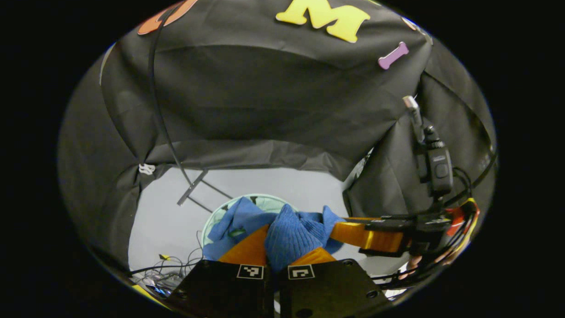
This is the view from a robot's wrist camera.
Please tell me the depth of the surface at (354, 99) as seen from the camera.
59.4 cm.
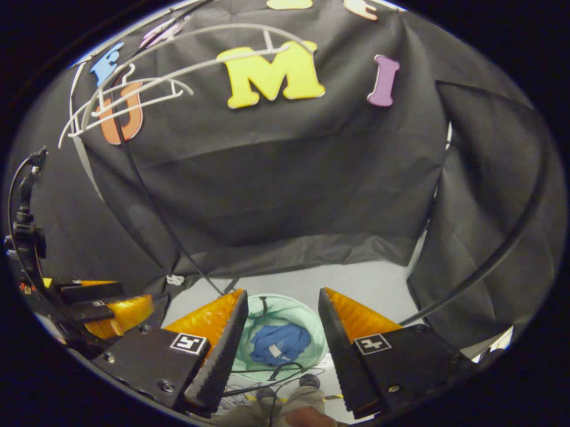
Please tell me the depth of the surface at (179, 272) as seen from the camera.
99.0 cm.
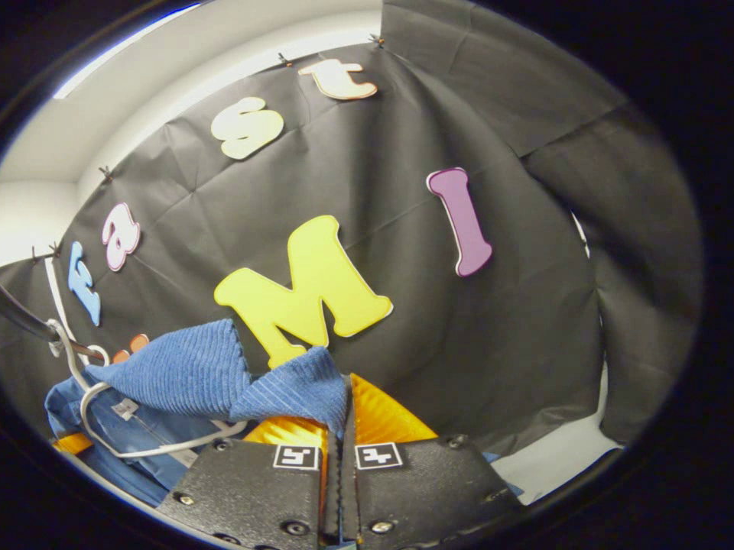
Please tell me the depth of the surface at (544, 227) as seen from the camera.
56.1 cm.
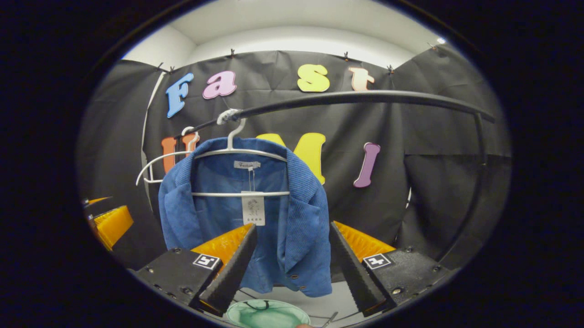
Please tell me the depth of the surface at (317, 82) as seen from the camera.
71.6 cm.
